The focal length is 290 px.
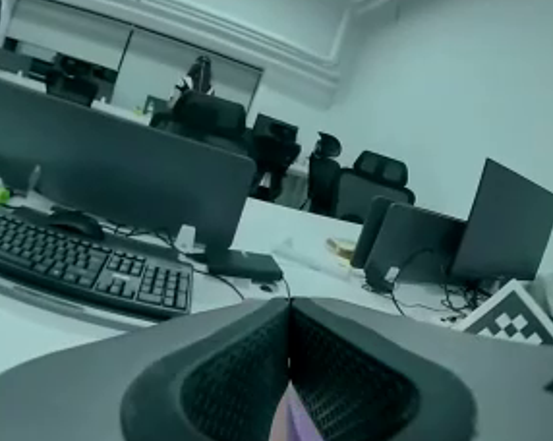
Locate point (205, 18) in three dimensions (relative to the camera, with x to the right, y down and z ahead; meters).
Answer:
(-0.793, -2.140, 2.615)

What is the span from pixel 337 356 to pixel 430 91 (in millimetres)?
2521

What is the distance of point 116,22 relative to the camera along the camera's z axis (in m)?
2.868

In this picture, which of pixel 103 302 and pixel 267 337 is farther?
pixel 103 302

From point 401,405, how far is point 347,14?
148.79 inches

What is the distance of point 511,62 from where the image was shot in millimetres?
1334

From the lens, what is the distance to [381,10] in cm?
277.7

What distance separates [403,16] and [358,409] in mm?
3474

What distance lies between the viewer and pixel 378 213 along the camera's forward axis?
2.790 ft

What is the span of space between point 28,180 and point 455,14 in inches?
112.71

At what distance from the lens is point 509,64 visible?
1350 millimetres

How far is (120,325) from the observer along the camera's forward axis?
0.405m

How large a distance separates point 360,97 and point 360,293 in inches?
111.60

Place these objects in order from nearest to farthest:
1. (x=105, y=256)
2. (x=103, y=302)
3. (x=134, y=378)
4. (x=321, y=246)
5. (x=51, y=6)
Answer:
(x=134, y=378) < (x=103, y=302) < (x=105, y=256) < (x=321, y=246) < (x=51, y=6)

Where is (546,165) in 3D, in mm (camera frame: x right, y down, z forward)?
(1389, -215, 1160)

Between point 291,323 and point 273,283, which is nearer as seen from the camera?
point 291,323

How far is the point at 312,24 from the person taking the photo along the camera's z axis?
292.0cm

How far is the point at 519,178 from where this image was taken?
783 mm

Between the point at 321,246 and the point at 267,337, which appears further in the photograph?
the point at 321,246

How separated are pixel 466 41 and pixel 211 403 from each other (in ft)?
8.346

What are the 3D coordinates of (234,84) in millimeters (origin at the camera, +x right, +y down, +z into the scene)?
(-557, -1749, 3481)

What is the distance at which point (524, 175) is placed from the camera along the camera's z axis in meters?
1.277

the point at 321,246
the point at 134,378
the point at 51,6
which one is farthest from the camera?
the point at 51,6
